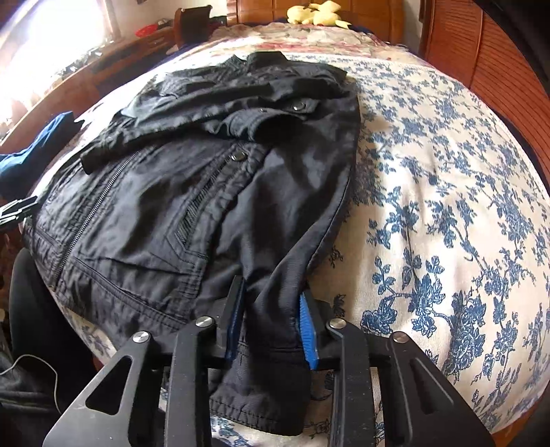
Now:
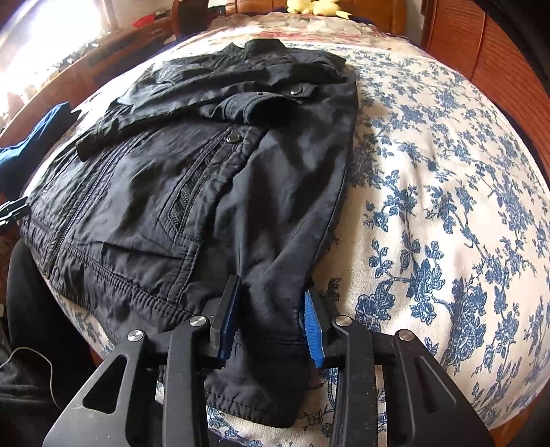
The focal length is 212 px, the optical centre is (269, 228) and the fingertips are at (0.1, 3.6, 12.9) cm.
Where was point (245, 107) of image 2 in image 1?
[249, 124]
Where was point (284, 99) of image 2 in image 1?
[288, 116]
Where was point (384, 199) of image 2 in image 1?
[386, 217]
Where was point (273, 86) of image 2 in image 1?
[276, 101]
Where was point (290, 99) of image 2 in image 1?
[294, 115]
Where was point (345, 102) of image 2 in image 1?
[347, 117]
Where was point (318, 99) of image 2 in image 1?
[321, 115]
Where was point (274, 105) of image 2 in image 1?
[278, 122]
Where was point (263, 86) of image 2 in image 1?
[266, 101]
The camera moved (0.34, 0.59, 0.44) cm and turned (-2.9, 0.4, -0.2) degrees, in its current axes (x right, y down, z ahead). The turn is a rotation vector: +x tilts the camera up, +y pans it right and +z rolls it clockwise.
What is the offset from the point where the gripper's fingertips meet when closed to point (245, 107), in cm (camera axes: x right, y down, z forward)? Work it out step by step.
Match in image 1: (249, 124)
Lens distortion: too large to triangulate
Depth ≈ 19.4 cm
Right of the camera ≈ -2.5 cm
Down from the camera ≈ -12.6 cm
From the fingertips = (right, down, depth) - fingertips = (-2.5, -12.6, 19.4) - (0.1, 3.6, 12.9) = (-2.6, -16.2, 6.5) cm
Is that point where the fingertips would close? no
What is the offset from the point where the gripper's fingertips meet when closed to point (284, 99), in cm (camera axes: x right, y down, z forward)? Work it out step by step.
Match in image 1: (288, 116)
Lens distortion: too large to triangulate
Depth ≈ 19.9 cm
Right of the camera ≈ 1.6 cm
Down from the camera ≈ -14.0 cm
From the fingertips = (right, down, depth) - fingertips = (1.6, -14.0, 19.9) - (0.1, 3.6, 12.9) = (1.5, -17.6, 7.0) cm
Is that point where the fingertips would close? no
